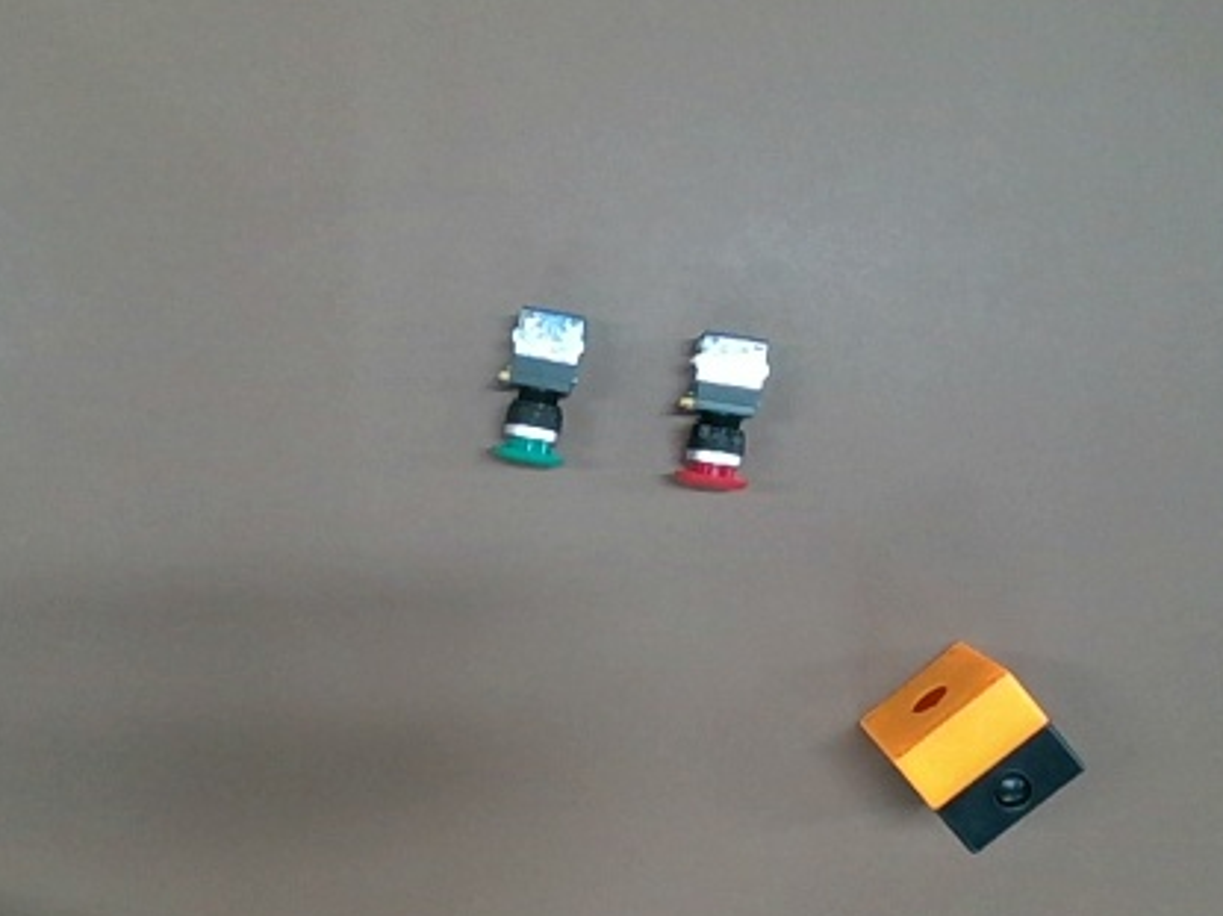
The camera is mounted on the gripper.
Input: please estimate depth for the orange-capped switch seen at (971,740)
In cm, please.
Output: Approx. 56.2 cm.
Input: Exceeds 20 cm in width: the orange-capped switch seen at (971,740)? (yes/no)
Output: No.
